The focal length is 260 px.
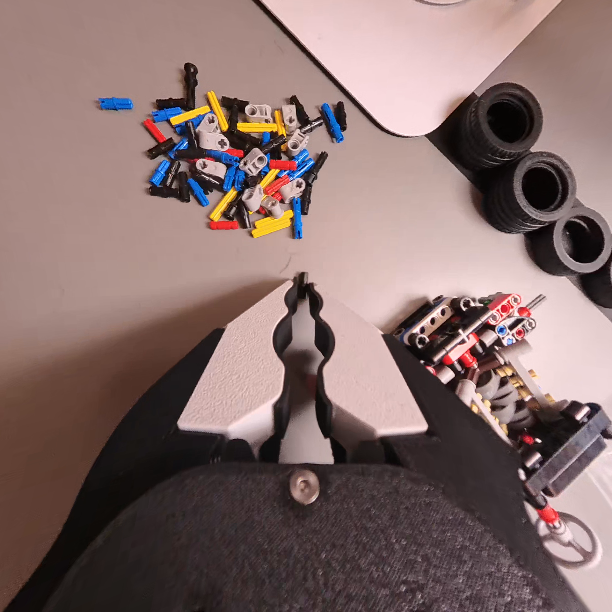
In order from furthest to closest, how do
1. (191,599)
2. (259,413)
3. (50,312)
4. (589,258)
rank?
1. (589,258)
2. (50,312)
3. (259,413)
4. (191,599)

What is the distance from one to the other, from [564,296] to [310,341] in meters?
0.17

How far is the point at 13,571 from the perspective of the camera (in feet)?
0.44

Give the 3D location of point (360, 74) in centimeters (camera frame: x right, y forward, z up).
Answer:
(3.4, 16.1, 14.5)

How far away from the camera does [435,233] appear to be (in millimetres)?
166

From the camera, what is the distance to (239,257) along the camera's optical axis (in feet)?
0.50

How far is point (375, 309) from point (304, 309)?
0.146ft

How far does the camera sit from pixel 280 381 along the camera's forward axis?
0.08 metres

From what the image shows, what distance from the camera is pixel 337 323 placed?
0.327ft

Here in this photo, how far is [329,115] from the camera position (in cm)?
15.6

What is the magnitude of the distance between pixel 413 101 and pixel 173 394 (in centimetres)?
20.8

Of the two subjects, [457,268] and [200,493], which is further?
[457,268]

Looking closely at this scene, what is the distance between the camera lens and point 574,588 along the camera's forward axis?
0.17 meters

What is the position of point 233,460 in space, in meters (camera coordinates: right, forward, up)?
(-0.016, 0.057, -0.034)

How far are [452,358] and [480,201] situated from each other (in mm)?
109

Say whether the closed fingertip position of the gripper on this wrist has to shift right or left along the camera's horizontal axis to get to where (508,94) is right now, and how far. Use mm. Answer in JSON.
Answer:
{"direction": "right", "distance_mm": 119}

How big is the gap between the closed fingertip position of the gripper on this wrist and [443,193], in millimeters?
108

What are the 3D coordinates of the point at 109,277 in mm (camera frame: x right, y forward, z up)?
(-111, 144, 16)

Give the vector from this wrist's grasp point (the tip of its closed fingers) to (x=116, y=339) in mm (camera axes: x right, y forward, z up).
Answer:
(-106, -9, -33)

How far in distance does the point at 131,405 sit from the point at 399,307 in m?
0.17

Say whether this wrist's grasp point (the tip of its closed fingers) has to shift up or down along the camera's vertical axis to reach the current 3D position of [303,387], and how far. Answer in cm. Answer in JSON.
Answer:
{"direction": "down", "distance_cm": 6.3}

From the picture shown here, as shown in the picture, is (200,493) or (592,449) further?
(592,449)

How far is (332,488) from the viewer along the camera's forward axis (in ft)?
0.16

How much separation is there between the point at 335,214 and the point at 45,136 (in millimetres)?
169

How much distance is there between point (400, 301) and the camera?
162 millimetres

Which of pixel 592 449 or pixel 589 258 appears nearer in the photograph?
pixel 592 449

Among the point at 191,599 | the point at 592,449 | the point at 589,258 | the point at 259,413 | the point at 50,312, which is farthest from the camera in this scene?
the point at 589,258
